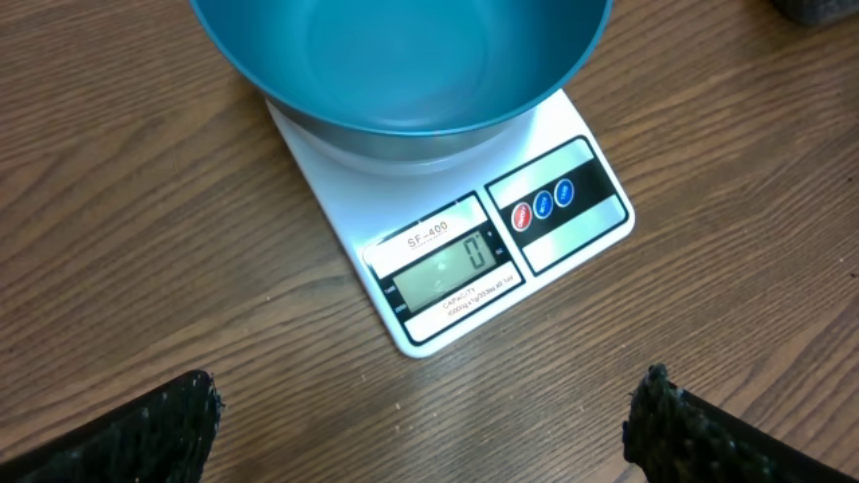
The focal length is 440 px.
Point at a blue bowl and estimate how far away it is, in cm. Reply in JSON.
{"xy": [397, 67], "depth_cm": 22.5}
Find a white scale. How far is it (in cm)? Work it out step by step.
Location: (470, 226)
Edges: (338, 236), (574, 108)
Span in pixels = sqrt((574 - 338)**2 + (236 - 108)**2) = 268 px
Physical span ~ 15.0 cm
Distance = focal length * physical span / span in pixels = 440 * 15.0 / 268 = 24.6 cm
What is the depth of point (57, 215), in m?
0.23
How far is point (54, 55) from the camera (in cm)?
24.7
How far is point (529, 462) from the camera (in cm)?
22.4
